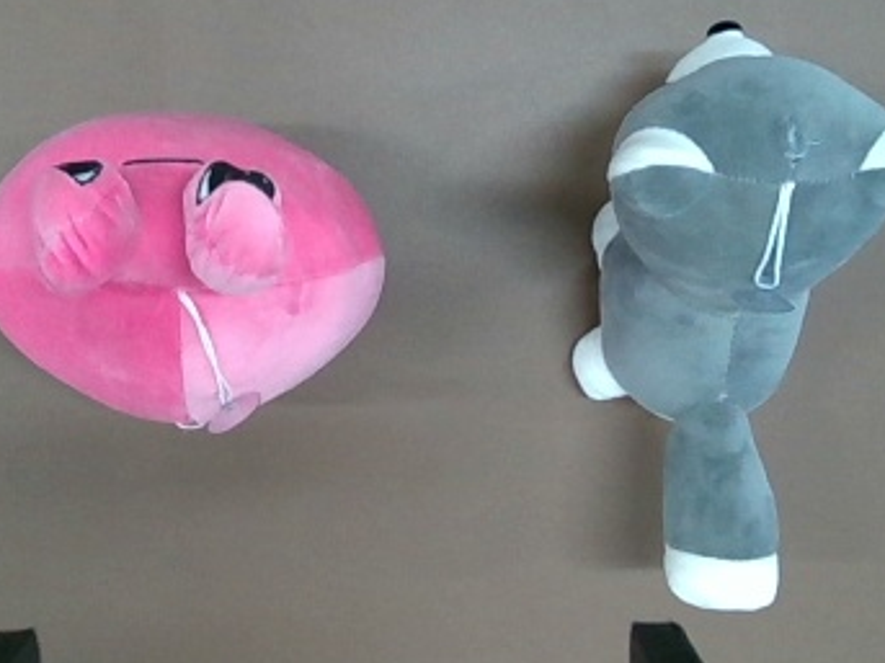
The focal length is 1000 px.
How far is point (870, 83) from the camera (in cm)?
54.6
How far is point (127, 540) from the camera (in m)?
0.57
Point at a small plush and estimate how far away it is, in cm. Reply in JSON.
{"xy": [181, 264], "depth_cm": 39.3}
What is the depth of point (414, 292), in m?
0.56
